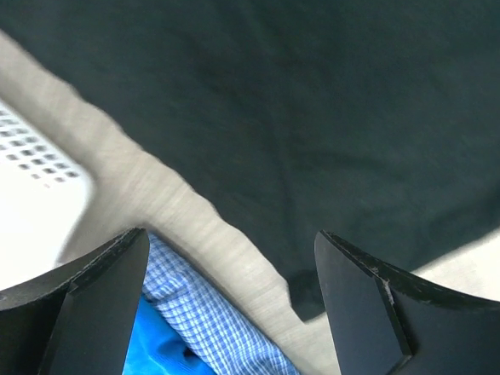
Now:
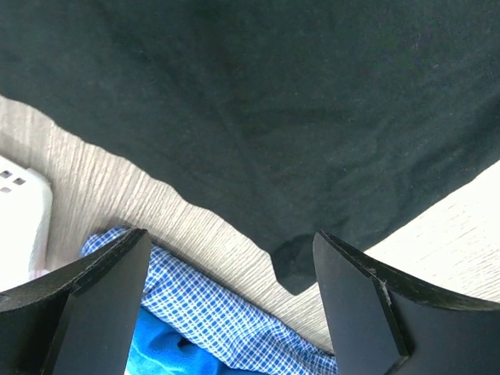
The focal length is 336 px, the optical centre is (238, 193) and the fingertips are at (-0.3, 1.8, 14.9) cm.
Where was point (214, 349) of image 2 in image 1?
[216, 365]
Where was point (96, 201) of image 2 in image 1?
[134, 205]
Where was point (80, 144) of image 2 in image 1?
[135, 151]
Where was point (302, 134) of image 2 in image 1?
[343, 176]
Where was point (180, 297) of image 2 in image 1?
[194, 308]
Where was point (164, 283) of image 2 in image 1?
[182, 291]
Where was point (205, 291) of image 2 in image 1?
[217, 306]
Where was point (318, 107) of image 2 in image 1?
[361, 156]
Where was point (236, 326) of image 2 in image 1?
[239, 347]
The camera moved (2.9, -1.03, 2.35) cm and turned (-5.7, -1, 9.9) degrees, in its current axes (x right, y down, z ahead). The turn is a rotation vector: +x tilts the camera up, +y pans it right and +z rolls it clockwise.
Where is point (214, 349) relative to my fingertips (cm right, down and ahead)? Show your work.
In image 1: (216, 365)
Lens distortion: small
Without the rotation = (216, 365) rotated by (5.7, 1, -9.9) degrees = (248, 325)
Parallax in x = 248 - 214 = 34 px
Pixels from centre = 248 - 238 = 10 px
Depth = (focal length · move right - pixels from centre · move ahead) / parallax = (336 · 2.9 - 10 · 2.35) / 34 = (974.4 - 23.5) / 34 = 950.9 / 34 = 28.0 cm
Right of the camera = (x - centre x) · depth / focal length = (214 - 238) · 28.0 / 336 = -2.0 cm
Down from the camera = (y - centre y) · depth / focal length = (349 - 193) · 28.0 / 336 = 13.0 cm
Offset = (right, down, depth) - fingertips = (-2.0, 13.0, 28.0) - (-0.3, 1.8, 14.9) = (-1.7, 11.2, 13.1) cm
Would closing now pinch that exact spot? no
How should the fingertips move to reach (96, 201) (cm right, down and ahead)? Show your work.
In image 1: (134, 205)
Lens distortion: small
Without the rotation = (134, 205) rotated by (5.7, 1, -9.9) degrees = (141, 189)
Parallax in x = 141 - 96 = 45 px
Pixels from centre = 141 - 238 = -97 px
Depth = (focal length · move right - pixels from centre · move ahead) / parallax = (336 · 2.9 - (-97) · 2.35) / 45 = (974.4 - (-227.95)) / 45 = 1202.35 / 45 = 26.7 cm
Right of the camera = (x - centre x) · depth / focal length = (96 - 238) · 26.7 / 336 = -11.3 cm
Down from the camera = (y - centre y) · depth / focal length = (201 - 193) · 26.7 / 336 = 0.6 cm
Offset = (right, down, depth) - fingertips = (-11.3, 0.6, 26.7) - (-0.3, 1.8, 14.9) = (-11.0, -1.2, 11.8) cm
Would closing now pinch that exact spot? no
